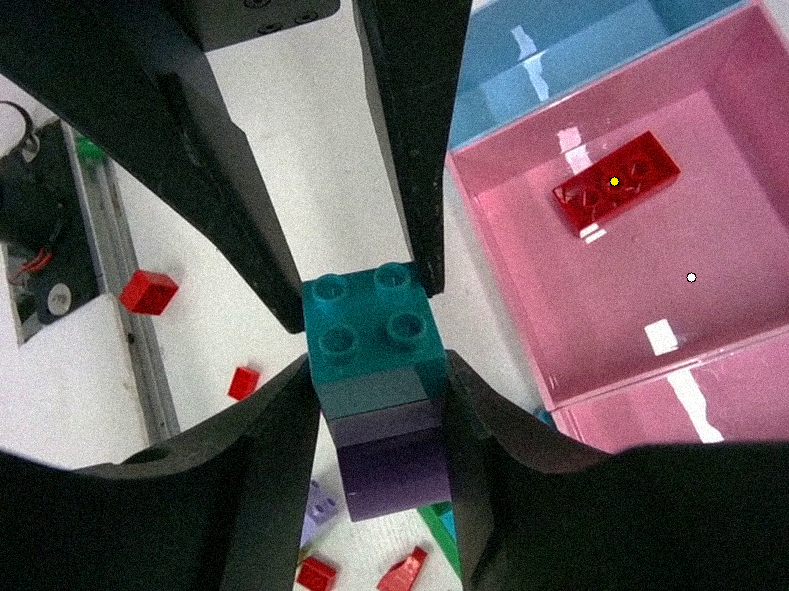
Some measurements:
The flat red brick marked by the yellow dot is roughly 3.3 centimeters across.
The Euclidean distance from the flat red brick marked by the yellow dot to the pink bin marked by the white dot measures 7.3 centimeters.
